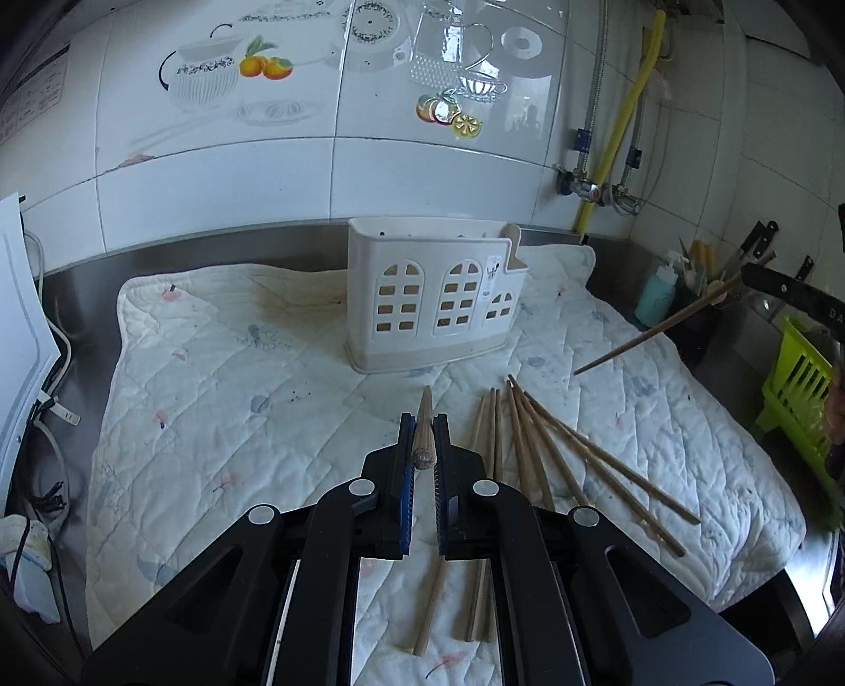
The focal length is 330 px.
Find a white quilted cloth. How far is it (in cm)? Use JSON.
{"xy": [238, 396], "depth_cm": 26.8}
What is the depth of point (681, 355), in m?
0.479
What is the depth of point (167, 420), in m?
0.224
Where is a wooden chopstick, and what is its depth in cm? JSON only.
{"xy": [544, 413], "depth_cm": 30.2}
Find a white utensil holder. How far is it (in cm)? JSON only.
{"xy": [432, 289], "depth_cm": 29.7}
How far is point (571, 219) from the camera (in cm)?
54.0
